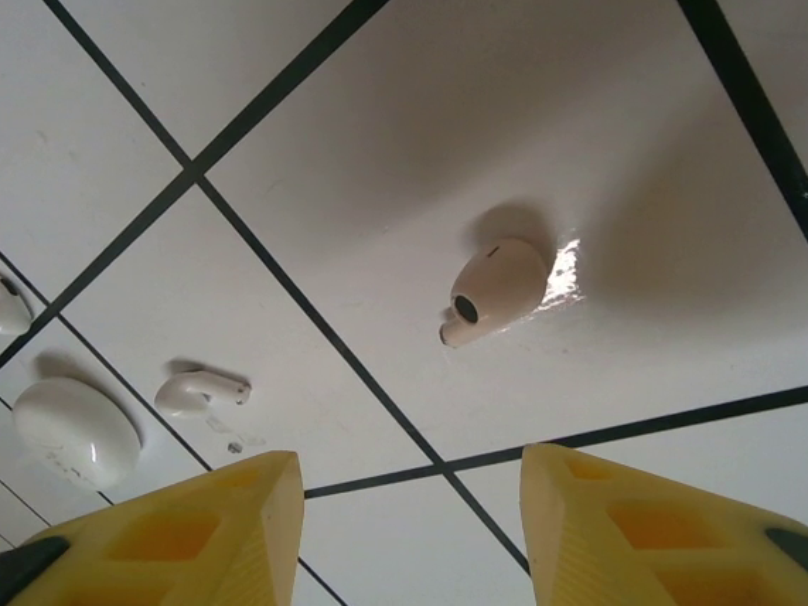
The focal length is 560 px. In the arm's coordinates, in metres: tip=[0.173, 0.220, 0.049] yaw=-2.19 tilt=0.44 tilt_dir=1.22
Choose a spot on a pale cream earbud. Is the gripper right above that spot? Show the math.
Pale cream earbud: pixel (500, 286)
Going straight down, the gripper lands at: (480, 339)
Offset right in the picture ≈ 0.006 m
Offset up in the picture ≈ 0.024 m
Picture right, in the arm's axes = (cos(yaw), sin(yaw)) = (cos(-2.19), sin(-2.19)) = (-0.580, -0.814)
Picture up, in the arm's axes = (-sin(yaw), cos(yaw)) = (0.814, -0.580)
Move = offset right · picture right + offset up · picture up = 0.006 · (-0.580, -0.814) + 0.024 · (0.814, -0.580) = (0.016, -0.019) m
Target = tip + move = (0.173, 0.220) + (0.016, -0.019) = (0.189, 0.201) m
Length of the move = √(0.016² + (-0.019)²) = 0.025 m
Lined up (within 0.02 m)? 0.025 ≥ 0.02, so no
